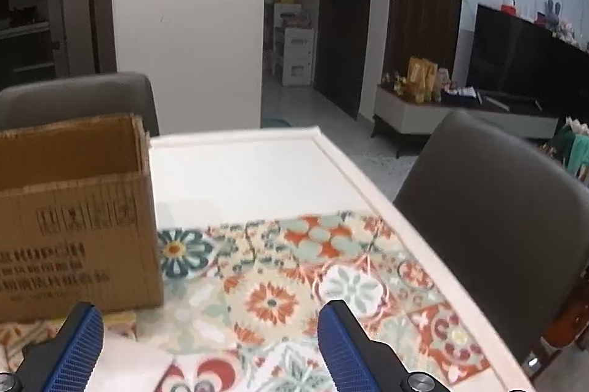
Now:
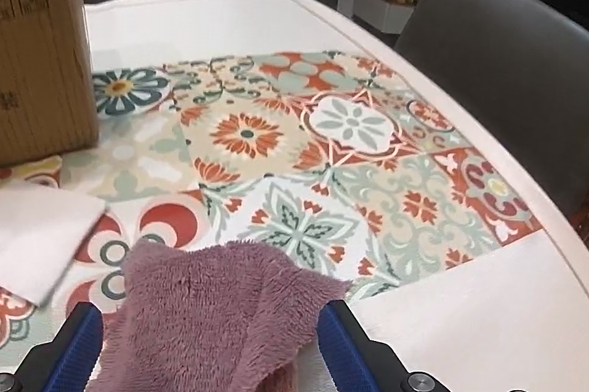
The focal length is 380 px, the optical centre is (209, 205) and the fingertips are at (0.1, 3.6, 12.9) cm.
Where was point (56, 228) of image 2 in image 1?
[139, 374]
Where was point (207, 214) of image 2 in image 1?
[241, 368]
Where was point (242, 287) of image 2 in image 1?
out of view
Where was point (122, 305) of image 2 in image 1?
out of view
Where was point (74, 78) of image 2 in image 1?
[151, 268]
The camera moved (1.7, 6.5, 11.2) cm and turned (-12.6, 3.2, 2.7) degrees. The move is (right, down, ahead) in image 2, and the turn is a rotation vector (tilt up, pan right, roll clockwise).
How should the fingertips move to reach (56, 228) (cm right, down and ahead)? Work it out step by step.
Match in image 1: (139, 374)
Lens distortion: noticeable, but triangulation still works here
With the camera's turn undone = (139, 374) rotated by (12.6, -3.2, -2.7) degrees = (128, 286)
Shift in x = 128 − 56 = 72 px
Pixels from centre = 128 − 209 = -81 px
Depth = (focal length × move right − pixels from centre × move ahead) ÷ shift = (380 × 1.7 − (-81) × 11.2) ÷ 72 = (646 − (-907.2)) ÷ 72 = 1553.2 ÷ 72 = 21.6 cm
Right of the camera ≈ -9.2 cm
Down from the camera ≈ 1.3 cm
Offset = (right, down, depth) − fingertips = (-9.2, 1.3, 21.6) − (0.1, 3.6, 12.9) = (-9.3, -2.3, 8.7) cm
Between the fingers? no
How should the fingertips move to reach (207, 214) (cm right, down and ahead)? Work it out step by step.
Match in image 1: (241, 368)
Lens distortion: too large to triangulate
Depth ≈ 22.1 cm
Right of the camera = (x − centre x) × depth ÷ focal length = (207 − 209) × 22.1 ÷ 380 = -0.1 cm
Down from the camera = (y − centre y) × depth ÷ focal length = (214 − 205) × 22.1 ÷ 380 = 0.5 cm
Offset = (right, down, depth) − fingertips = (-0.1, 0.5, 22.1) − (0.1, 3.6, 12.9) = (-0.2, -3.1, 9.2) cm
Between the fingers? no
